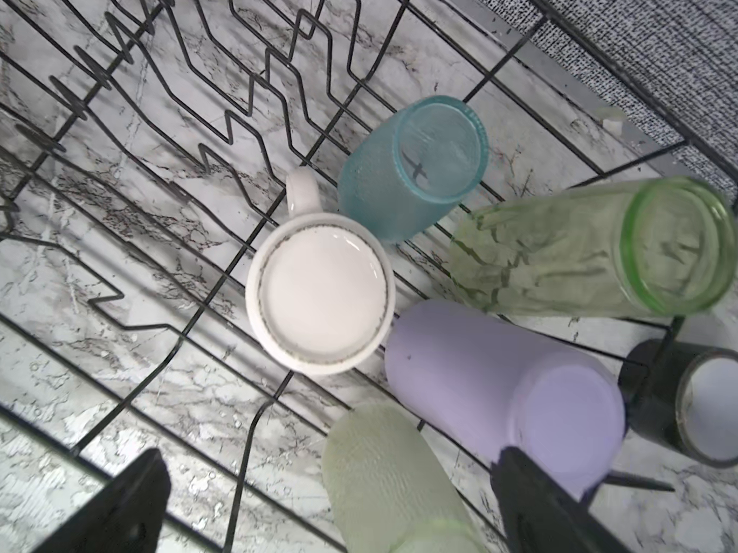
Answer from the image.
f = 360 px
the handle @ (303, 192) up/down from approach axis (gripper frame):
up by 3.1 cm
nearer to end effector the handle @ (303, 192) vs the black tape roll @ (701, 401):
the handle
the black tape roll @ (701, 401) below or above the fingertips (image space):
above
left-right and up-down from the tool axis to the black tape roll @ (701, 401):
right by 31.9 cm and down by 14.9 cm
